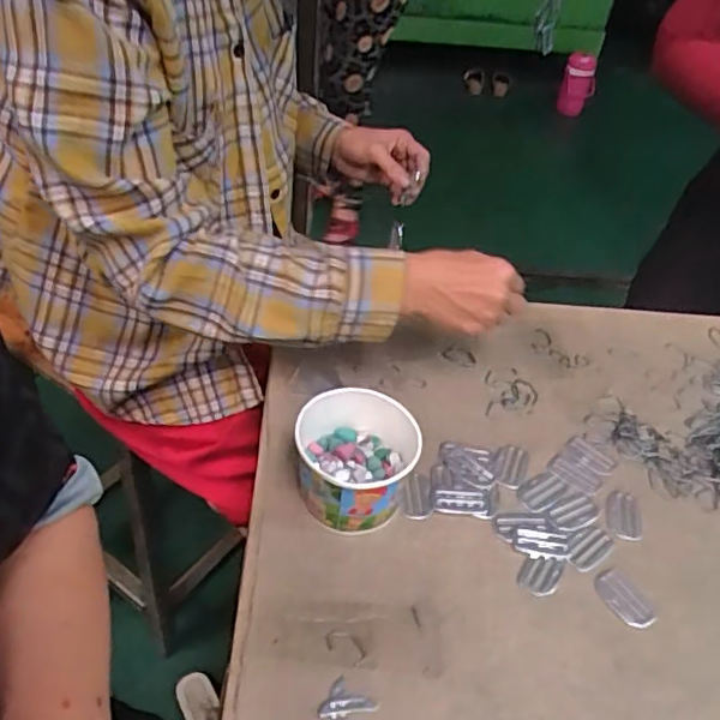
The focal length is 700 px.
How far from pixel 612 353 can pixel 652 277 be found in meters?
0.347

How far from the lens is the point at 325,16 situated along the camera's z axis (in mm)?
1833

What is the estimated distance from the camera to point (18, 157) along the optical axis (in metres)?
0.633

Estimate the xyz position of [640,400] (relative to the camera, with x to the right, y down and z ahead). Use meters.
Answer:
(0.273, 0.039, 0.680)

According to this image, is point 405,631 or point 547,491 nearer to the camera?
point 405,631

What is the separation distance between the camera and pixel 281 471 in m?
0.585

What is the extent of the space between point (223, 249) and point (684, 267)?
704mm

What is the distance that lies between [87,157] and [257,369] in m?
0.327

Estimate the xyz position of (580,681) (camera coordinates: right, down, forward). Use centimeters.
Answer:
(14.7, 21.5, 46.7)

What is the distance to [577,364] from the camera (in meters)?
0.717

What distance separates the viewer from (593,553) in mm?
543

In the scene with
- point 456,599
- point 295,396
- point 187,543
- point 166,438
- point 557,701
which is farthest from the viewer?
point 187,543

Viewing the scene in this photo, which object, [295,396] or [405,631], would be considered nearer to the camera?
[405,631]

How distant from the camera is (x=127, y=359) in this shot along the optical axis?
740 mm

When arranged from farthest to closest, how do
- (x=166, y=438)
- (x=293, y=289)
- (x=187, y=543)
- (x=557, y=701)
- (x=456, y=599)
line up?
(x=187, y=543) > (x=166, y=438) > (x=293, y=289) > (x=456, y=599) > (x=557, y=701)

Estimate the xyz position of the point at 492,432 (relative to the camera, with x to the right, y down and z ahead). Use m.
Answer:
(0.119, 0.065, 0.625)

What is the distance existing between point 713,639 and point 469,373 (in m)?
0.298

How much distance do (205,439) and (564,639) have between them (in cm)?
42.1

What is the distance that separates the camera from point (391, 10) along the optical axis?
1.793m

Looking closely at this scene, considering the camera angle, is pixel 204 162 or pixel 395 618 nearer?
pixel 395 618

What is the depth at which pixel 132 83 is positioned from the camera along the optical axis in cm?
51.1

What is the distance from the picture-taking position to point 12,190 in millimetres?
654

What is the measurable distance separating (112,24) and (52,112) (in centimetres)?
7.6
